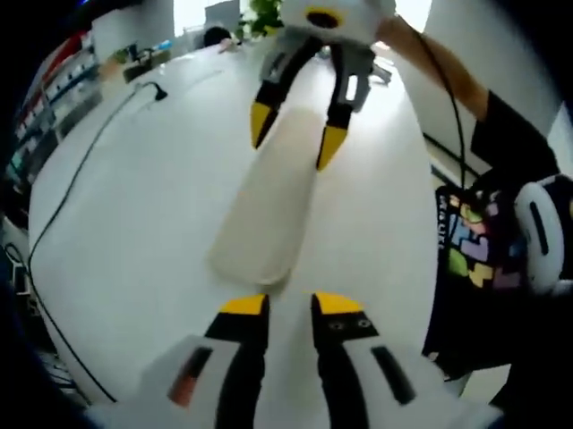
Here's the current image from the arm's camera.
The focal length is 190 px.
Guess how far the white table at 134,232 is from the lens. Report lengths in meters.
about 0.145 meters
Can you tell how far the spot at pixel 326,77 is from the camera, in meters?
about 0.428 meters
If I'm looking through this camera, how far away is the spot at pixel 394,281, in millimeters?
about 151 millimeters
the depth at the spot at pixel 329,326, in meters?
about 0.069 meters
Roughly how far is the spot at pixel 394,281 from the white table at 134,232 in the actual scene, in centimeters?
about 26.9 centimeters
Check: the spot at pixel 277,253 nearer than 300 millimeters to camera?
yes
